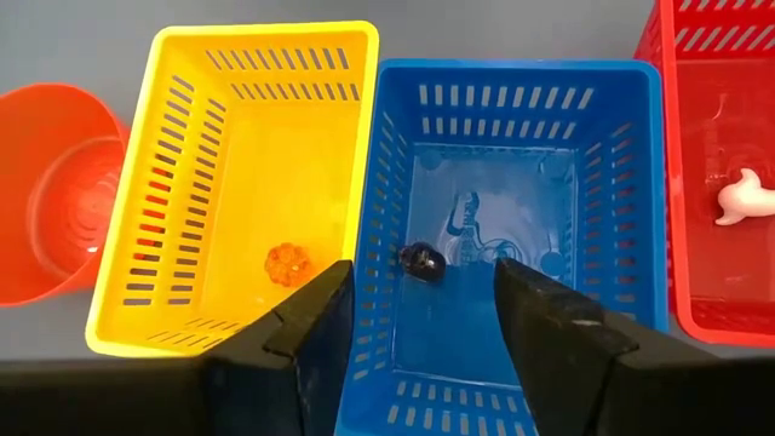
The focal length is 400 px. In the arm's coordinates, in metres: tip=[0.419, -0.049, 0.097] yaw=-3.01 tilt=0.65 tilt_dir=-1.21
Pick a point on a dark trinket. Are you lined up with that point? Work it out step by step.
Dark trinket: at (423, 262)
Going straight down, the gripper lands at: (436, 305)
Error right in the picture ≈ -0.004 m
Error up in the picture ≈ 0.020 m
Picture right, in the arm's axes = (cos(yaw), sin(yaw)) = (cos(-3.01), sin(-3.01)) = (-0.991, -0.131)
Picture up, in the arm's axes = (-sin(yaw), cos(yaw)) = (0.131, -0.991)
Move = error right * picture right + error up * picture up = -0.004 * (-0.991, -0.131) + 0.020 * (0.131, -0.991) = (0.007, -0.019) m
New position = tip + move = (0.419, -0.049) + (0.007, -0.019) = (0.426, -0.068) m
Length of the move = sqrt(0.007^2 + (-0.019)^2) = 0.02025 m
Lined up (within 0.02 m)? 0.02025 >= 0.02, so no
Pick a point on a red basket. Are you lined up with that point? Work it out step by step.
Red basket: at (727, 279)
Going straight down, the gripper lands at: (436, 305)
Error right in the picture ≈ 0.134 m
Error up in the picture ≈ 0.012 m
Picture right, in the arm's axes = (cos(yaw), sin(yaw)) = (cos(-3.01), sin(-3.01)) = (-0.991, -0.131)
Picture up, in the arm's axes = (-sin(yaw), cos(yaw)) = (0.131, -0.991)
Move = error right * picture right + error up * picture up = 0.134 * (-0.991, -0.131) + 0.012 * (0.131, -0.991) = (-0.131, -0.029) m
New position = tip + move = (0.419, -0.049) + (-0.131, -0.029) = (0.288, -0.078) m
Length of the move = sqrt((-0.131)^2 + (-0.029)^2) = 0.134 m
Lined up (within 0.02 m)? 0.134 >= 0.02, so no
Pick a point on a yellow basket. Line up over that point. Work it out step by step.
Yellow basket: at (242, 182)
Going straight down, the gripper lands at: (436, 305)
Error right in the picture ≈ -0.111 m
Error up in the picture ≈ 0.070 m
Picture right, in the arm's axes = (cos(yaw), sin(yaw)) = (cos(-3.01), sin(-3.01)) = (-0.991, -0.131)
Picture up, in the arm's axes = (-sin(yaw), cos(yaw)) = (0.131, -0.991)
Move = error right * picture right + error up * picture up = -0.111 * (-0.991, -0.131) + 0.070 * (0.131, -0.991) = (0.119, -0.055) m
New position = tip + move = (0.419, -0.049) + (0.119, -0.055) = (0.538, -0.104) m
Length of the move = sqrt(0.119^2 + (-0.055)^2) = 0.131 m
Lined up already (within 0.02 m)? 0.131 >= 0.02, so no
